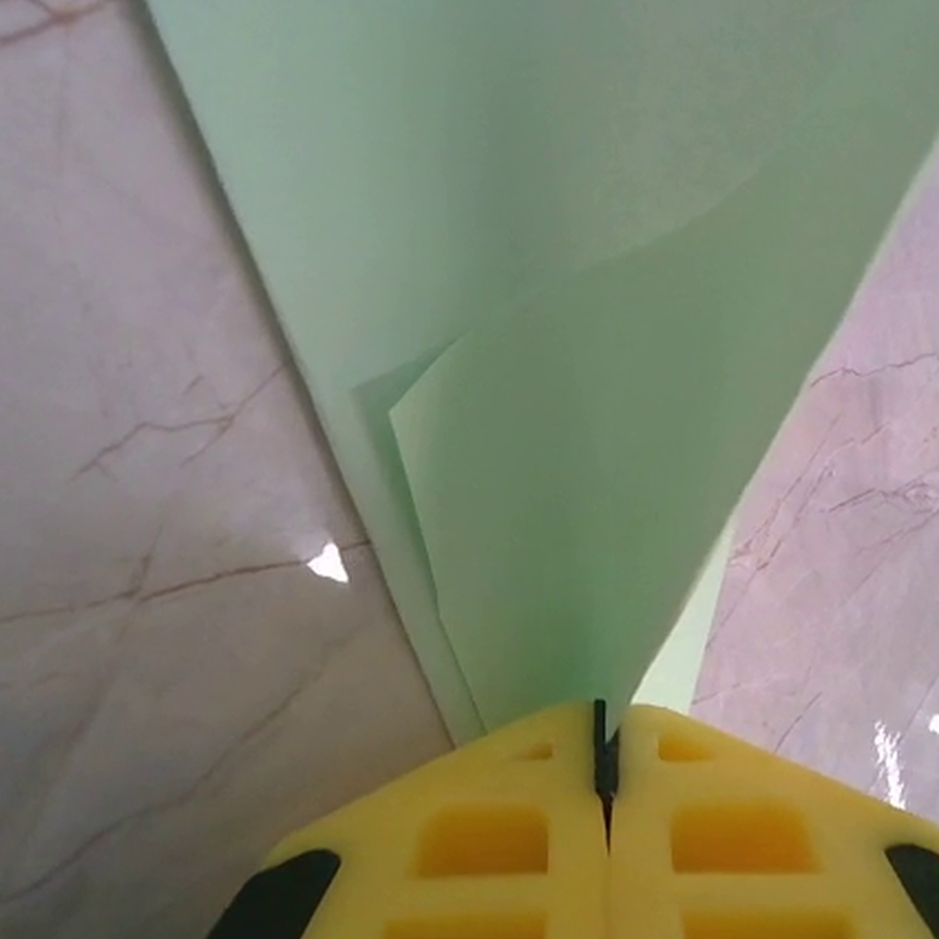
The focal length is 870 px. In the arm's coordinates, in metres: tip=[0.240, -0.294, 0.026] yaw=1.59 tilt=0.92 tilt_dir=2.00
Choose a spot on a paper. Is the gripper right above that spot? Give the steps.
Paper: pixel (566, 160)
Spot straight below the gripper: (540, 727)
Gap right in the image ≈ 0.003 m
Gap up in the image ≈ 0.063 m
Image right, in the arm's axes = (cos(yaw), sin(yaw)) = (cos(1.59), sin(1.59)) = (-0.019, 1.000)
Image up, in the arm's axes = (-sin(yaw), cos(yaw)) = (-1.000, -0.019)
Move = gap right × image right + gap up × image up = 0.003 × (-0.019, 1.000) + 0.063 × (-1.000, -0.019) = (-0.063, 0.002) m
Target = tip + move = (0.240, -0.294) + (-0.063, 0.002) = (0.177, -0.292) m
Length of the move = √((-0.063)² + 0.002²) = 0.063 m
Lined up (within 0.02 m)? 0.063 ≥ 0.02, so no
